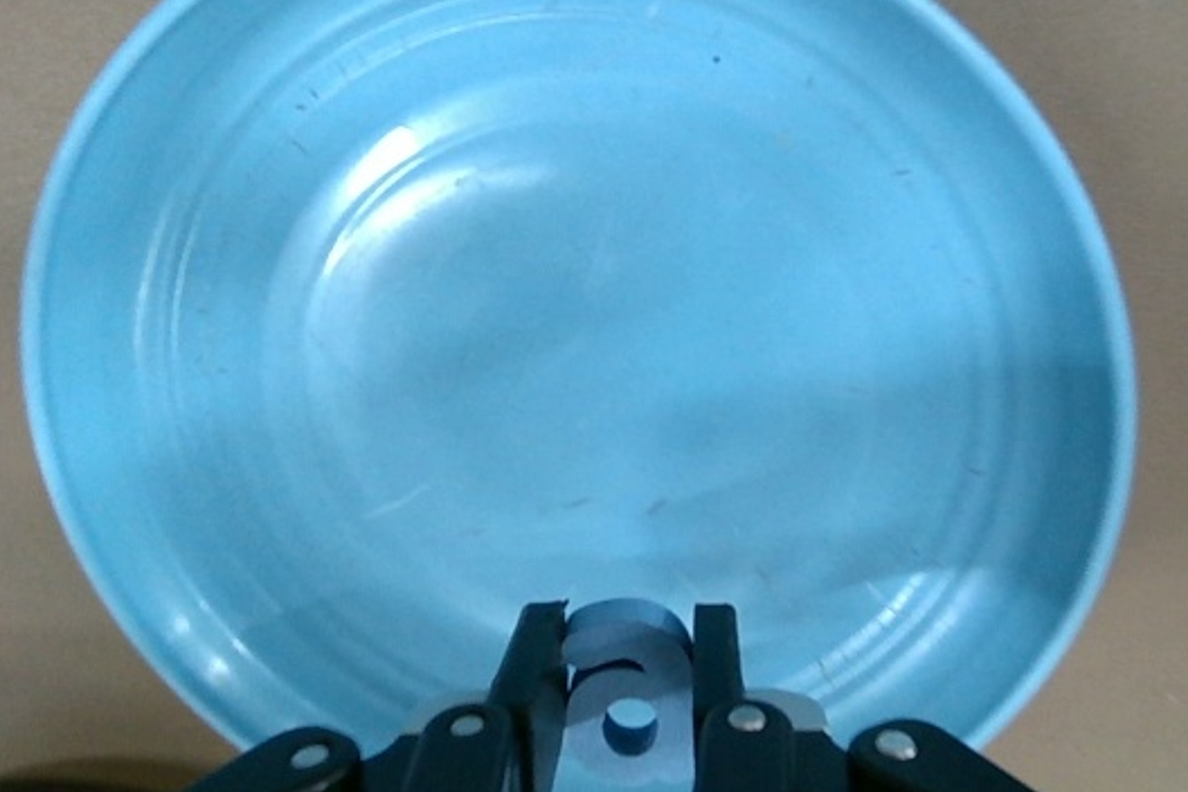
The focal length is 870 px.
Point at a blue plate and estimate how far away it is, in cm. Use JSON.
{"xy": [541, 230], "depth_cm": 16.3}
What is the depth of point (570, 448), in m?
0.177
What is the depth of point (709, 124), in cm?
15.3
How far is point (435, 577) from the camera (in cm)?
18.9
